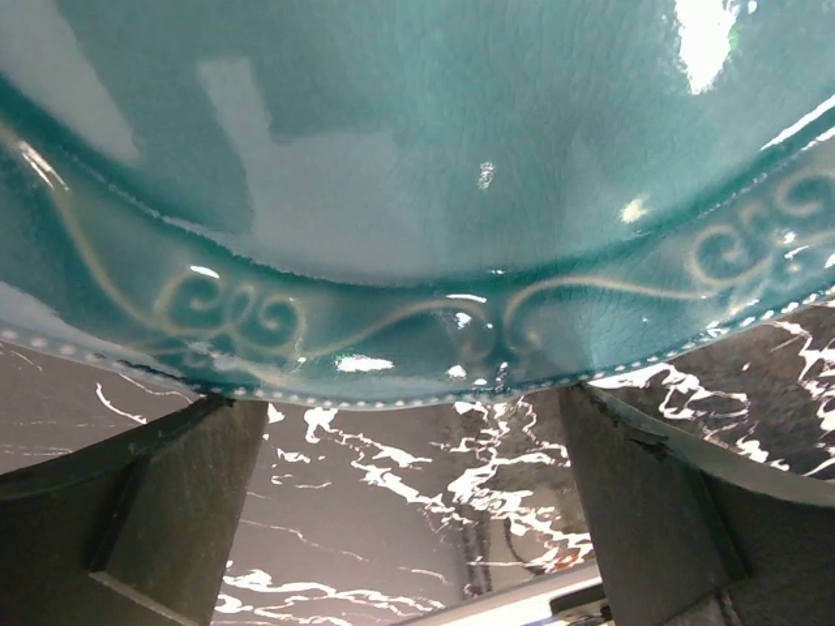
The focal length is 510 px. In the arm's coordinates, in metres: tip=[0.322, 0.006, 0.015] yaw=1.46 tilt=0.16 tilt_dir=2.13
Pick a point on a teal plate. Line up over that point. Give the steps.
Teal plate: pixel (369, 202)
Going straight down, the gripper lands at: (411, 377)
Gap right in the image ≈ -0.009 m
Gap up in the image ≈ 0.062 m
Image right, in the arm's axes = (cos(yaw), sin(yaw)) = (cos(1.46), sin(1.46)) = (0.111, 0.994)
Image up, in the arm's axes = (-sin(yaw), cos(yaw)) = (-0.994, 0.111)
Move = gap right * image right + gap up * image up = -0.009 * (0.111, 0.994) + 0.062 * (-0.994, 0.111) = (-0.063, -0.002) m
New position = tip + move = (0.322, 0.006) + (-0.063, -0.002) = (0.259, 0.004) m
Distance to move = sqrt((-0.063)^2 + (-0.002)^2) = 0.063 m
Already lined up (within 0.02 m)? 0.063 >= 0.02, so no
